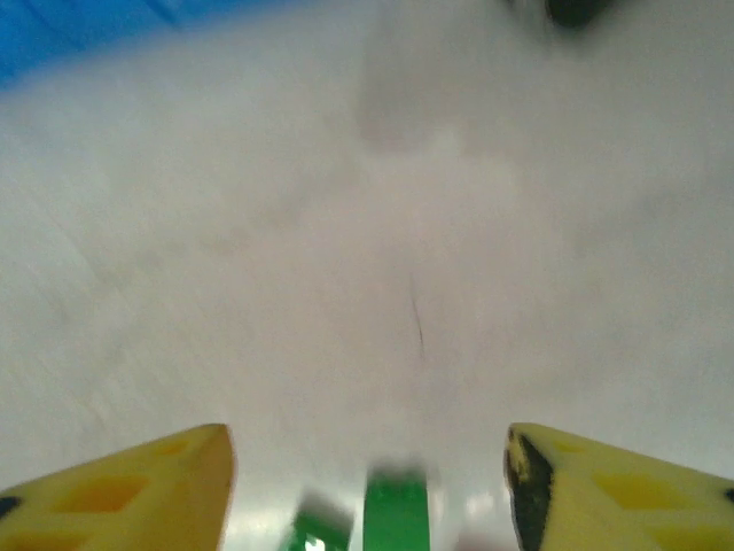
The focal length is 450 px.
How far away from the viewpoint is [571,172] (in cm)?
22.4

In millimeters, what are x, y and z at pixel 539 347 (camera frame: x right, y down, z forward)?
(91, 36, 229)

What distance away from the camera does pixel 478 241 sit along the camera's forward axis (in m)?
0.23

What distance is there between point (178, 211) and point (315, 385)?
4.71 inches

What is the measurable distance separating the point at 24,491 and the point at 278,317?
0.18 meters

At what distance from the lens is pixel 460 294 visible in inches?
9.10

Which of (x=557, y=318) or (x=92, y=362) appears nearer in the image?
(x=557, y=318)

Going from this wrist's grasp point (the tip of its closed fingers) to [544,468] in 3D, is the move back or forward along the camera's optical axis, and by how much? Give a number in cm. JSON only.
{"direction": "back", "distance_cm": 1.9}

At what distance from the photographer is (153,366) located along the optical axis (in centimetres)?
24.9

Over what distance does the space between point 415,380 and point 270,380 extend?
7.8 cm

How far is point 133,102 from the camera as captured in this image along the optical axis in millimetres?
244

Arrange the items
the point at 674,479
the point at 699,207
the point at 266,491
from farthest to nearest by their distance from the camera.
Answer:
the point at 266,491
the point at 699,207
the point at 674,479

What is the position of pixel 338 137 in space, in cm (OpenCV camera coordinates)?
(-1.2, -7.3, 23.4)

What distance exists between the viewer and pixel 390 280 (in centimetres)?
23.4

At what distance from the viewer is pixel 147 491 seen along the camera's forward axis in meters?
0.07

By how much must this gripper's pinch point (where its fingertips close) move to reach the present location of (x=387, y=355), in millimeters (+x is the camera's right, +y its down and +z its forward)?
(12, 6, 143)

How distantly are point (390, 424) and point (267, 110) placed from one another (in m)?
0.18

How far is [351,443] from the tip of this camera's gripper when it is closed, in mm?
157

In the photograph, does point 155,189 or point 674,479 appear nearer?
point 674,479

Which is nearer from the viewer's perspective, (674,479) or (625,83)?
(674,479)

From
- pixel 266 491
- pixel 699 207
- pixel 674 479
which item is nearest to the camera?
pixel 674 479

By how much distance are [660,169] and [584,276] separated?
0.06m

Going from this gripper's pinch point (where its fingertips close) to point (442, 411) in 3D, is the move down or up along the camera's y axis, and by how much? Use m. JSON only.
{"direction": "down", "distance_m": 0.035}

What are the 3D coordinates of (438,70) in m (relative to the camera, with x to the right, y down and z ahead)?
(0.039, -0.105, 0.228)

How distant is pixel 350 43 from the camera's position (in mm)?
231

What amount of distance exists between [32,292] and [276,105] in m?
0.17

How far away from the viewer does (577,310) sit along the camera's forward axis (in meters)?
0.23
